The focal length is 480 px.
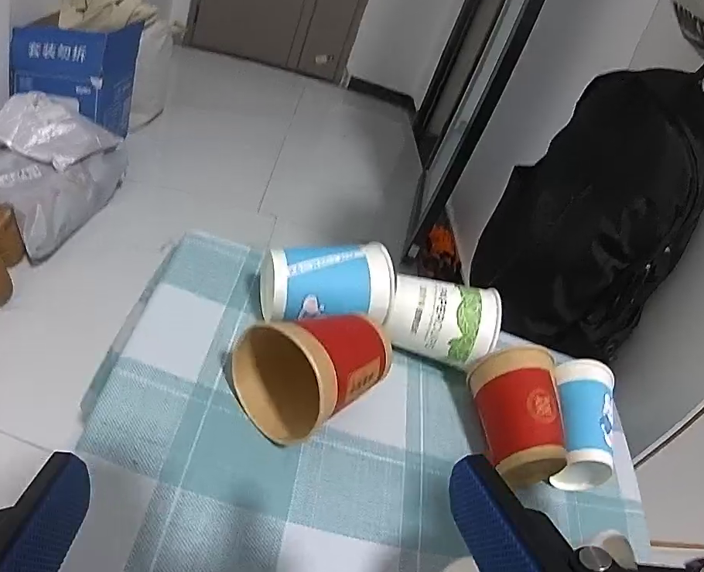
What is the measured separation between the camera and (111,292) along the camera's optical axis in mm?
844

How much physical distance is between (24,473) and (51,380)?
6.93 inches

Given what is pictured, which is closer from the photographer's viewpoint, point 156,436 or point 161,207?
point 156,436

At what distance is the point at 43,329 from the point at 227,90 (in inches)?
55.92

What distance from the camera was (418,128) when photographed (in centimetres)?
215.0

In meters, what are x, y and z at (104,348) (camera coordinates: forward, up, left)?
(0.749, -0.105, 0.429)

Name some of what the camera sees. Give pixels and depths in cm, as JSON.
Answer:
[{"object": "table", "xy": [207, 566], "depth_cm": 19.8}, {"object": "black backpack", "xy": [602, 217], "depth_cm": 49.4}, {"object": "blue box", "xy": [76, 63], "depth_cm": 92.3}]

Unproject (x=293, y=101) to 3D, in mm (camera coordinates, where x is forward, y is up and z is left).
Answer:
(1956, 806, 227)

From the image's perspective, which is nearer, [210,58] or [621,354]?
[621,354]

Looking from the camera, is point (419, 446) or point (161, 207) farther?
point (161, 207)

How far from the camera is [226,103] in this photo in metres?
1.72

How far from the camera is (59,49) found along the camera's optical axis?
896mm

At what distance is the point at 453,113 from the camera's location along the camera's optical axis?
148.3 centimetres

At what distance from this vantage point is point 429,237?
1263mm

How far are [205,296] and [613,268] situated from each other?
0.45 metres

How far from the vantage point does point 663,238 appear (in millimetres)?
452

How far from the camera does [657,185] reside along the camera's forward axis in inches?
17.28

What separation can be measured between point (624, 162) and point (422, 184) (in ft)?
3.66
